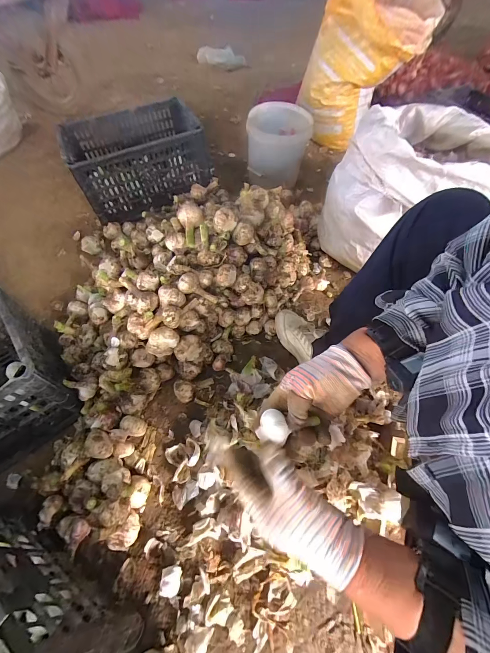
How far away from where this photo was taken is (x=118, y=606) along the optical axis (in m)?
0.453

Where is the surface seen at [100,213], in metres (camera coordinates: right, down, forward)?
(-0.538, -0.419, 0.999)

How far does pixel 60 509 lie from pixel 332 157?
1744mm

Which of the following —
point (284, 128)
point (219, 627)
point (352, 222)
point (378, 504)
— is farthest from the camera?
point (284, 128)

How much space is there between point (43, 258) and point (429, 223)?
1127mm

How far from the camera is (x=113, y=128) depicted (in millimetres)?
1102

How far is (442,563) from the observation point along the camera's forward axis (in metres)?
0.245

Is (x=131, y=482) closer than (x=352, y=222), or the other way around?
(x=131, y=482)

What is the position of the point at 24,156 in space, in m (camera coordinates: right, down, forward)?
(-1.027, -0.793, 1.256)

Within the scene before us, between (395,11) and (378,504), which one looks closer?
(378,504)

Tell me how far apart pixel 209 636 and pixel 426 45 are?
5.657 ft

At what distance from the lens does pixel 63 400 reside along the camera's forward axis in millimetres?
570

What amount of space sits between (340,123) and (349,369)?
147.8 centimetres

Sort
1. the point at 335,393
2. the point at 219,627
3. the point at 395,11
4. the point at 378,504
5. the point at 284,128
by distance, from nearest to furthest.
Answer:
the point at 335,393
the point at 219,627
the point at 378,504
the point at 395,11
the point at 284,128

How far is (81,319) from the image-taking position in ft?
2.597

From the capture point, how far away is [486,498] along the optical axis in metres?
0.199

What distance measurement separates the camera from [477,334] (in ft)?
0.731

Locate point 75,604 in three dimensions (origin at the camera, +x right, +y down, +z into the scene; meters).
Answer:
(-0.246, 0.405, 0.391)

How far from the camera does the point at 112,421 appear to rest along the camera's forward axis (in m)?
0.596

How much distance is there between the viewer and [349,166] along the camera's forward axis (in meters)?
0.712

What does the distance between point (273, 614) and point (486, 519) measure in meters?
0.424

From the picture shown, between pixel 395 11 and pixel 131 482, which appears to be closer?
pixel 131 482

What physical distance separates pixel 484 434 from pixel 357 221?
0.652 metres
